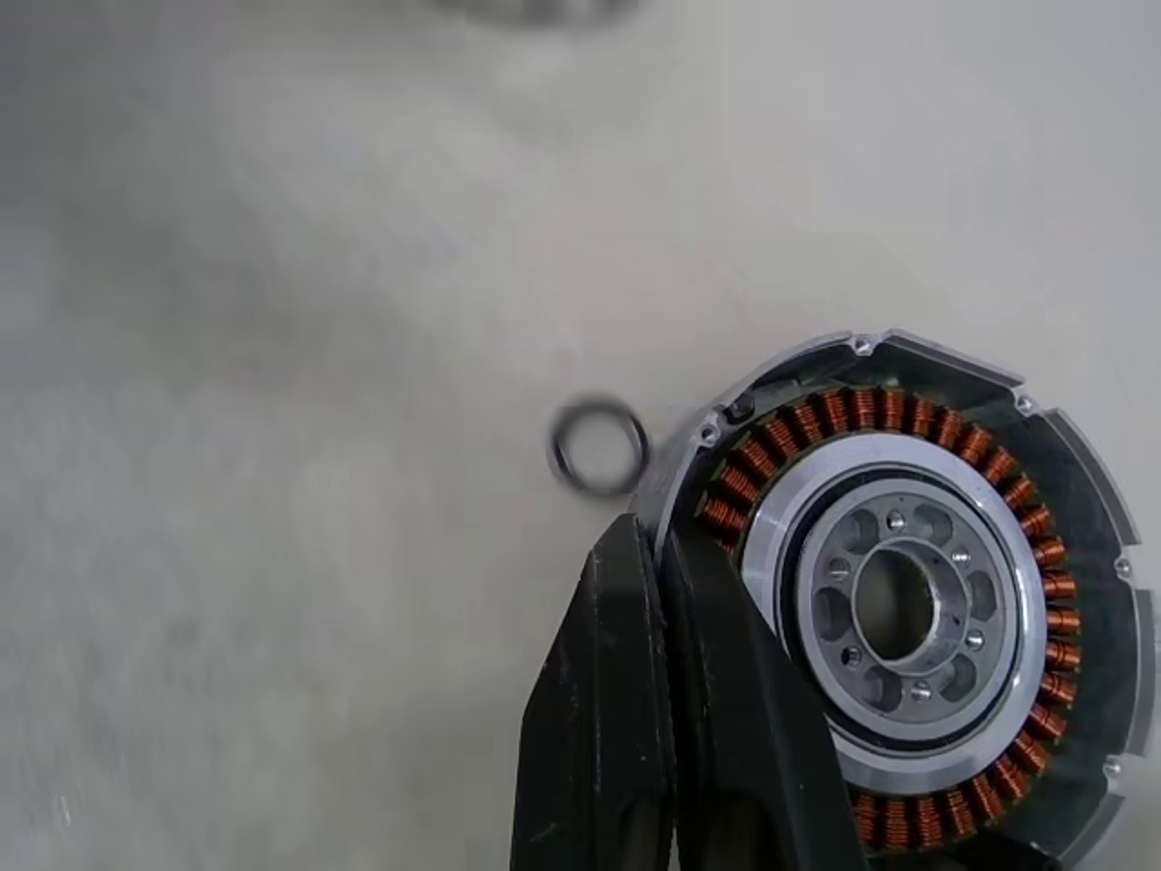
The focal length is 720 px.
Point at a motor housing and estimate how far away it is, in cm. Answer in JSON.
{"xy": [907, 606], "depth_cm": 10.9}
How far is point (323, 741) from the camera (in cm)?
10.5
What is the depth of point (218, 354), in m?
0.120
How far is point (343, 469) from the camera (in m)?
0.118
